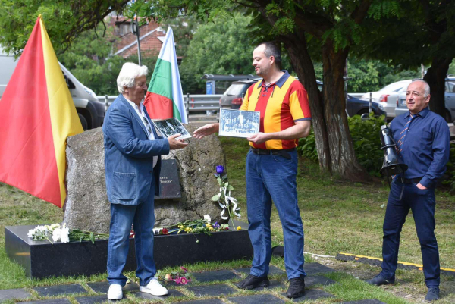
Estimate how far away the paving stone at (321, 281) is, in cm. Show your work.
Opposite edges: (305, 283), (334, 281)
True size ≈ 26.4 cm
Size in pixels = √((334 − 305)² + (283 − 281)²) = 29 px
Focal length ≈ 580 px
Depth = focal length × true size ÷ size in pixels = 580 × 26.4 ÷ 29 = 528.0 cm
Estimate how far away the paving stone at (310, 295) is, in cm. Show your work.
Opposite edges: (292, 299), (333, 295)
True size ≈ 33.7 cm
Size in pixels = √((333 − 292)² + (299 − 295)²) = 41 px
Depth = focal length × true size ÷ size in pixels = 580 × 33.7 ÷ 41 = 476.7 cm
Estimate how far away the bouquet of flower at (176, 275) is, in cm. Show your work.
Opposite edges: (158, 279), (190, 273)
True size ≈ 28.0 cm
Size in pixels = √((190 − 158)² + (279 − 273)²) = 33 px
Depth = focal length × true size ÷ size in pixels = 580 × 28.0 ÷ 33 = 492.1 cm
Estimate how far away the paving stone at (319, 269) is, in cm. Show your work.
Opposite edges: (305, 273), (333, 269)
True size ≈ 27.6 cm
Size in pixels = √((333 − 305)² + (273 − 269)²) = 28 px
Depth = focal length × true size ÷ size in pixels = 580 × 27.6 ÷ 28 = 571.7 cm
